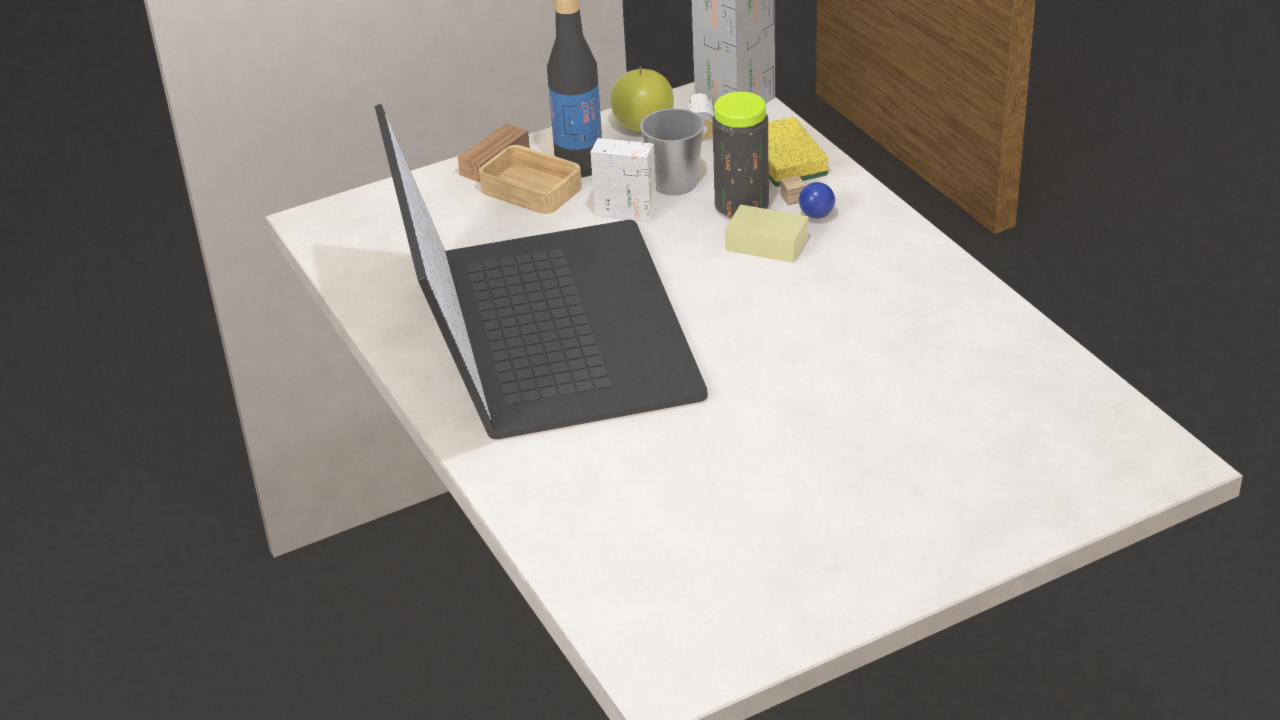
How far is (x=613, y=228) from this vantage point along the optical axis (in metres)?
2.214

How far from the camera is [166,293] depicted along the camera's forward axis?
3.669 m

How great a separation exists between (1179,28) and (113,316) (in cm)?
241.5

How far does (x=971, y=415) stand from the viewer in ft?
6.350

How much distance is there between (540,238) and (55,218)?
2015 millimetres

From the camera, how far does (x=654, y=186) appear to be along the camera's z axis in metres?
2.240

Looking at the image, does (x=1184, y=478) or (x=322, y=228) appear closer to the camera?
(x=1184, y=478)

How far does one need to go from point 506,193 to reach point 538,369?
34.9cm

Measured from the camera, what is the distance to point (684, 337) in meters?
2.043

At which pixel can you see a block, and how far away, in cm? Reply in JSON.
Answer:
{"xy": [490, 149], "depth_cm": 233.9}

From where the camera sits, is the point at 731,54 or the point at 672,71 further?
the point at 672,71

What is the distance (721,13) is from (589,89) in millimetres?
203

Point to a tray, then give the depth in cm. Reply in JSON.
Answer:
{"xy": [530, 179], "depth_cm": 232.3}

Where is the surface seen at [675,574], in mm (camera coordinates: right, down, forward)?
(33, 200, 1774)

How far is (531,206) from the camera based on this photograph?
7.448ft

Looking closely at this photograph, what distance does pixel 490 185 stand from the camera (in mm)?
2291

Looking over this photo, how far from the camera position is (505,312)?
2091 millimetres

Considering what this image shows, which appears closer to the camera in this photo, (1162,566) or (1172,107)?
(1162,566)

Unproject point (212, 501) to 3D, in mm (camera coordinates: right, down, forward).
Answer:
(-714, 236, 3184)
